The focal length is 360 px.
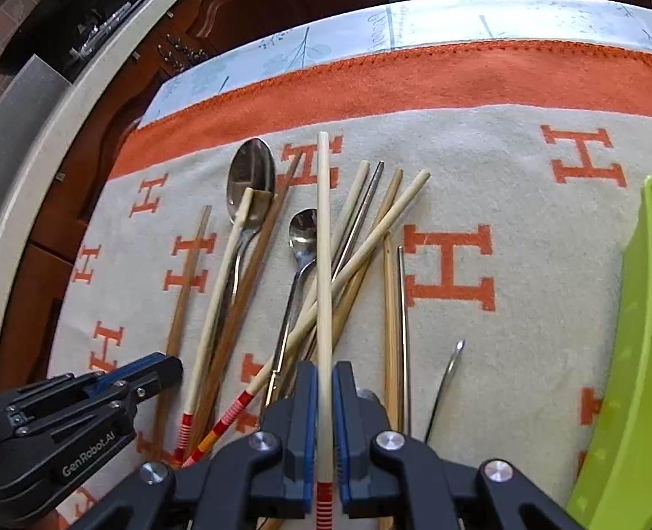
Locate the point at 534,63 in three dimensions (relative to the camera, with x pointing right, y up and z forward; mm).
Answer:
(148, 145, 188)

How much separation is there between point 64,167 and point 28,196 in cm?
7.3

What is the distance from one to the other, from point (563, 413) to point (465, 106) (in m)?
0.184

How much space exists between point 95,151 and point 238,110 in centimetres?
26.7

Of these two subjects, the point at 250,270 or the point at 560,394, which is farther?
the point at 250,270

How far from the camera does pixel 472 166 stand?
7.08 inches

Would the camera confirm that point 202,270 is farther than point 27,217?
No

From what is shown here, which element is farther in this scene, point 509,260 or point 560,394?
point 509,260

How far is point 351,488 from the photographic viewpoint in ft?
0.209

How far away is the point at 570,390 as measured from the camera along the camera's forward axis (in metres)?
0.120

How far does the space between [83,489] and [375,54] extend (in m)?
0.446

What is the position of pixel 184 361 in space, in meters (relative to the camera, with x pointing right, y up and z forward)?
(-0.091, -0.062, 0.209)

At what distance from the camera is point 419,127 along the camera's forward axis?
20.4 cm

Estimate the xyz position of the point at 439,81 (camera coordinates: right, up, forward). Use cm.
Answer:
(7.9, 12.9, 21.4)

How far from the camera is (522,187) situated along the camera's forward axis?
6.44 inches

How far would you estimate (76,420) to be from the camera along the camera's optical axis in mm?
112

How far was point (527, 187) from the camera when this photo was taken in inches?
6.39

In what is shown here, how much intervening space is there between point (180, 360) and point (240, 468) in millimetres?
159

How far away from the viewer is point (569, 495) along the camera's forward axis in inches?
3.95

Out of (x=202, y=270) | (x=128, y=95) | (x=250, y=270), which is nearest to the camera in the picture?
(x=250, y=270)

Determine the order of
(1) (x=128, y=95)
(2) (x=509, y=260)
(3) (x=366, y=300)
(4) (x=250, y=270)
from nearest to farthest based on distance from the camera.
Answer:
(2) (x=509, y=260)
(3) (x=366, y=300)
(4) (x=250, y=270)
(1) (x=128, y=95)

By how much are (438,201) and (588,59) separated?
179 mm

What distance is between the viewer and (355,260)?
6.98 inches
